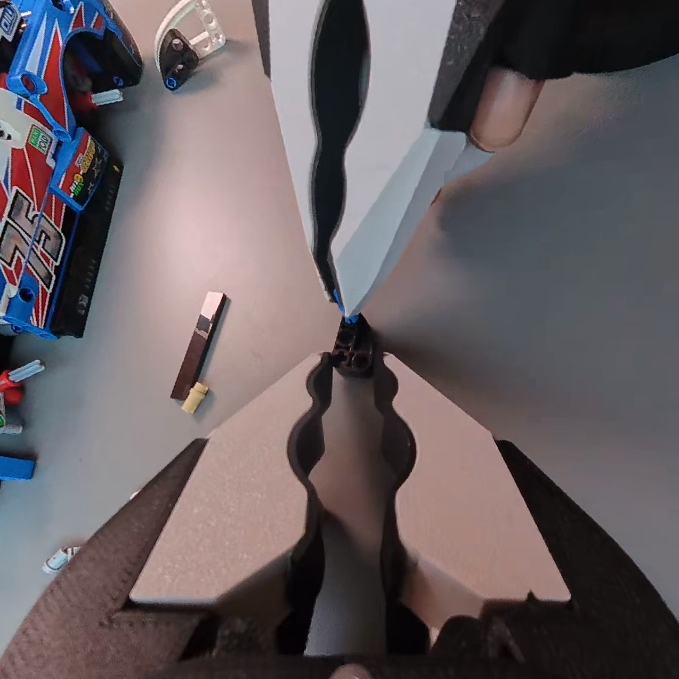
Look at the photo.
Compute the depth of point x=30, y=328 in camera coordinates.
(1) 70 mm
(2) 42 mm
(3) 195 mm
(4) 117 mm
3
Measure the straight-line distance from point x=604, y=500 to point x=173, y=122.
(1) 483 mm
(2) 138 mm
(3) 258 mm
3
Need the closer of point x=353, y=92 and point x=173, y=122 to the camera.
(1) point x=353, y=92
(2) point x=173, y=122
1
What's the camera's distance to point x=604, y=500?
(1) 236 mm
(2) 118 mm
(3) 472 mm
2
